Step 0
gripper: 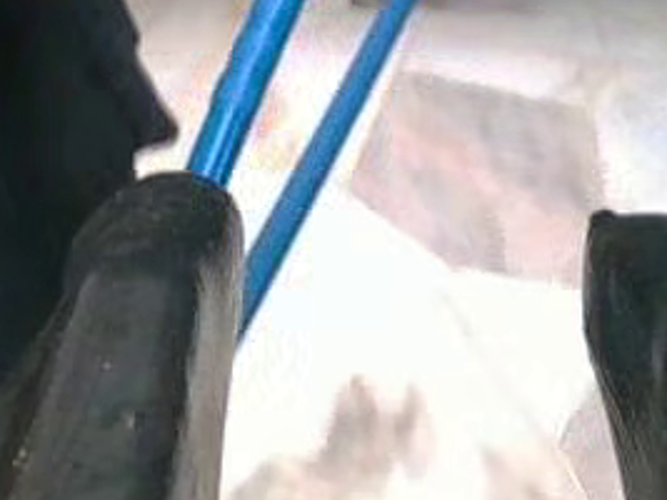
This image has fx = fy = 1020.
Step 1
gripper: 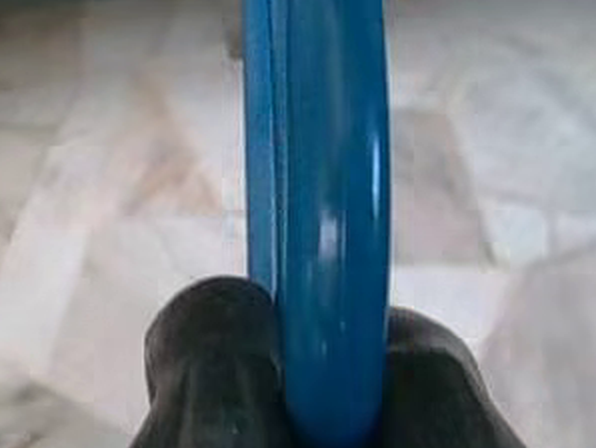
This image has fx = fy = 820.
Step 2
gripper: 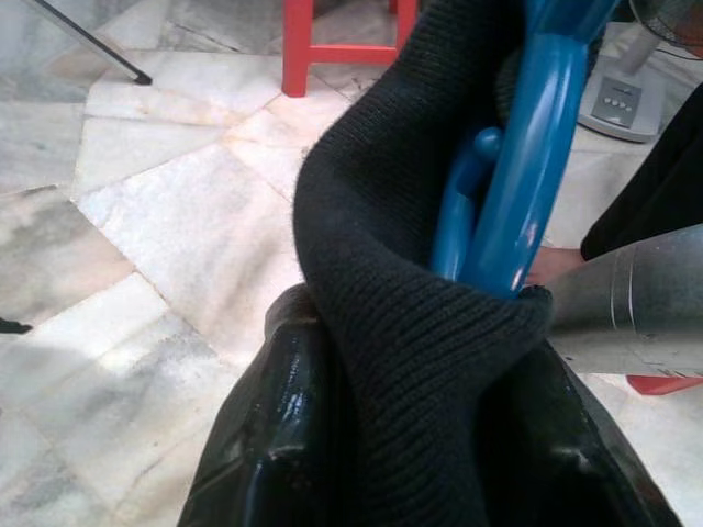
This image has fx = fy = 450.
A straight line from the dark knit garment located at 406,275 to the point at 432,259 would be 1.9 cm long.
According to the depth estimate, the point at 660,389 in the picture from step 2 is 82.6 cm from the camera.
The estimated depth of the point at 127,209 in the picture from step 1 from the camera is 105.1 cm.
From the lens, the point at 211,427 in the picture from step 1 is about 6.4 cm away.
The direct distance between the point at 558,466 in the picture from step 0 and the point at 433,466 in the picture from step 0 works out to 11.4 cm.
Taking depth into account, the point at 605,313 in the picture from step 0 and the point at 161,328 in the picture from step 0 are 4.7 cm apart.
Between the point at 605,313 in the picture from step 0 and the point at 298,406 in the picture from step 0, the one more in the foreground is the point at 605,313 in the picture from step 0.
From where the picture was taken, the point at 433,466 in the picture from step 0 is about 94.6 cm away.
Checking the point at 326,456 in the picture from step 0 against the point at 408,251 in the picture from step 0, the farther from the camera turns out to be the point at 408,251 in the picture from step 0.
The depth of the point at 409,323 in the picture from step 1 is 8.0 cm.
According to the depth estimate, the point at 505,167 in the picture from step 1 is 104.8 cm from the camera.
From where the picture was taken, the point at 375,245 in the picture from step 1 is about 6.7 cm away.
